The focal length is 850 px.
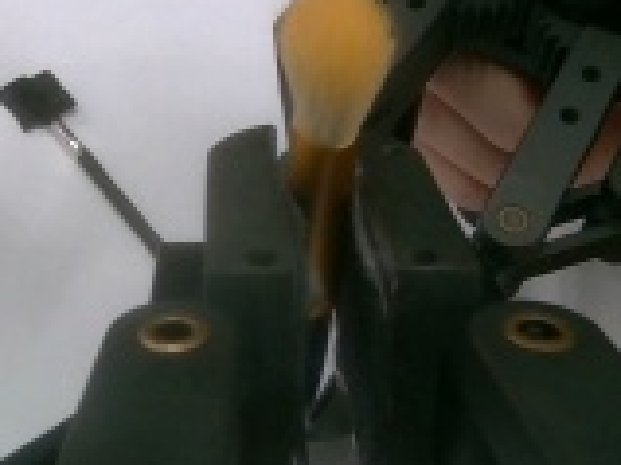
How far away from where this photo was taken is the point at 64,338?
28.0cm

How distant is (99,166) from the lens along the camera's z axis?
32.3 centimetres

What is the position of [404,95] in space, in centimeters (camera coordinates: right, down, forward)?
(1.8, -2.7, 16.4)

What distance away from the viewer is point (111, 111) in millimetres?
347

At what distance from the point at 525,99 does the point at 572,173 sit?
1.71 inches

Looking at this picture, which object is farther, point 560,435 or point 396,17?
point 396,17

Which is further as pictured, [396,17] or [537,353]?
[396,17]

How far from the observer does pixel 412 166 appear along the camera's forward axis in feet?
0.315

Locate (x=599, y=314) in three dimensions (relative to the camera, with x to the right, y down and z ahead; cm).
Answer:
(11.3, 3.1, 35.4)

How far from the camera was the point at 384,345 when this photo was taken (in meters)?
0.078

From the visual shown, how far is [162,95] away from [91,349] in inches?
5.00

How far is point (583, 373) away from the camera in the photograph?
67 millimetres

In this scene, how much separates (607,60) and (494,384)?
104 millimetres

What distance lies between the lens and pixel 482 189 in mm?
218

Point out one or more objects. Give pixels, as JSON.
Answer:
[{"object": "small brush", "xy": [330, 56]}]

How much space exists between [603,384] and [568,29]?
0.110 m

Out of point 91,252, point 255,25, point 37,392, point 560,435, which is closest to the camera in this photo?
point 560,435

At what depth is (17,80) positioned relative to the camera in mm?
337
